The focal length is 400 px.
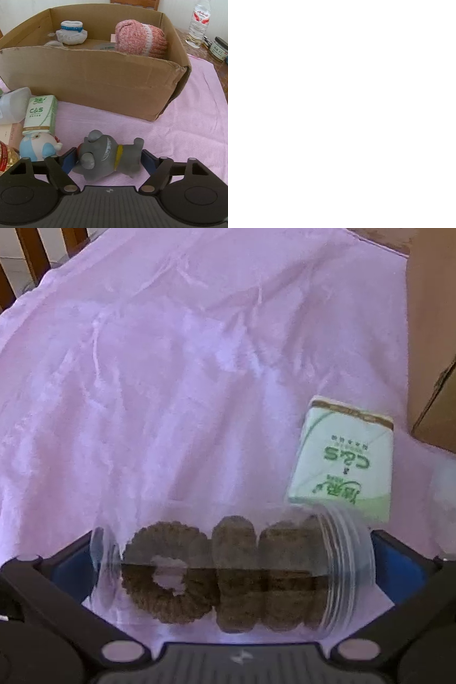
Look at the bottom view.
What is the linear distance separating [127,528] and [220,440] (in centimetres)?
7.9

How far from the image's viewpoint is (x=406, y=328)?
26.6 centimetres

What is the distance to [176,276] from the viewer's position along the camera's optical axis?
0.896 ft

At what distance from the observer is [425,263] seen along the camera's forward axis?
24.4 centimetres

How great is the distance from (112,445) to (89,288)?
0.140 meters

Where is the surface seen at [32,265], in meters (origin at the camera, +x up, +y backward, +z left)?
(0.275, -0.488, 0.288)

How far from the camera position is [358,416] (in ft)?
0.627

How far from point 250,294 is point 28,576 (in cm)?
23.8

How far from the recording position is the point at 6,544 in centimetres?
15.8

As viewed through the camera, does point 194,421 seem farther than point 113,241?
No

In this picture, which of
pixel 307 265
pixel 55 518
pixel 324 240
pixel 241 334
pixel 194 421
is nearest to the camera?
pixel 55 518

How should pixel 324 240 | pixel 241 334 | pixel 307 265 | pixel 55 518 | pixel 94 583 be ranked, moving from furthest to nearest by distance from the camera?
pixel 324 240
pixel 307 265
pixel 241 334
pixel 55 518
pixel 94 583

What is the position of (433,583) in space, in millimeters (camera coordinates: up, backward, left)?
(-29, -79, -46)

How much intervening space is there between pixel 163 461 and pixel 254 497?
46 mm

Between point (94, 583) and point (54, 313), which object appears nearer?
point (94, 583)

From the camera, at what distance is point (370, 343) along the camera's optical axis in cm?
25.1

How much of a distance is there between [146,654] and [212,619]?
0.263 feet

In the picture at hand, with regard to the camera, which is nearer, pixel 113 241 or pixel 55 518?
pixel 55 518

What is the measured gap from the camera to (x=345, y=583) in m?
0.126

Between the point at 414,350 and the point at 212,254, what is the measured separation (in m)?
0.176

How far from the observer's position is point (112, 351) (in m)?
0.226

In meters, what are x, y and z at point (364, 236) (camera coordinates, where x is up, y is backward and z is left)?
(0.231, -0.358, -0.143)

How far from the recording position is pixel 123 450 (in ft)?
0.627
